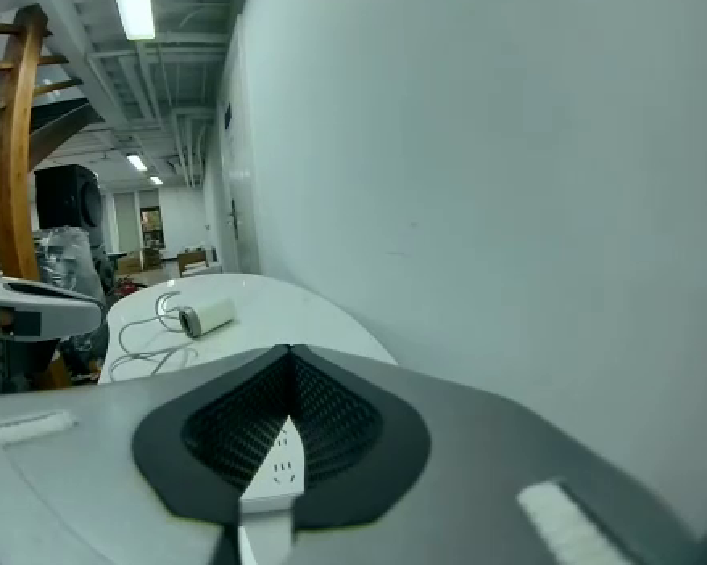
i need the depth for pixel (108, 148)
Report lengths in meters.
That's 2.046 meters.

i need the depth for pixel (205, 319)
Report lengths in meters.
That's 0.457 meters.

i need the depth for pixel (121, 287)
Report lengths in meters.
That's 1.660 meters.

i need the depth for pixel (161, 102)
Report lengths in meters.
That's 1.546 meters.

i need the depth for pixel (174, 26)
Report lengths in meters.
That's 0.785 meters.

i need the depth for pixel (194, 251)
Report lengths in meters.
That's 3.771 meters.

